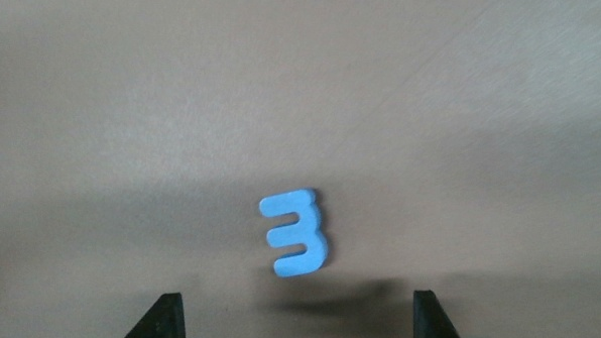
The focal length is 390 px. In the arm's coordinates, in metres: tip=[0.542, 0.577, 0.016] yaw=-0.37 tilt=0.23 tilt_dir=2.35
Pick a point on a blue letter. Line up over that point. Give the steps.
Blue letter: pixel (296, 234)
Where the gripper would land: (309, 282)
Error right in the picture ≈ -0.005 m
Error up in the picture ≈ 0.023 m
Picture right, in the arm's axes = (cos(yaw), sin(yaw)) = (cos(-0.37), sin(-0.37)) = (0.932, -0.362)
Picture up, in the arm's axes = (-sin(yaw), cos(yaw)) = (0.362, 0.932)
Move = error right × picture right + error up × picture up = -0.005 × (0.932, -0.362) + 0.023 × (0.362, 0.932) = (0.004, 0.023) m
New position = tip + move = (0.542, 0.577) + (0.004, 0.023) = (0.546, 0.600) m
Distance to move = √(0.004² + 0.023²) = 0.023 m
Lined up already (within 0.02 m)? 0.023 ≥ 0.02, so no
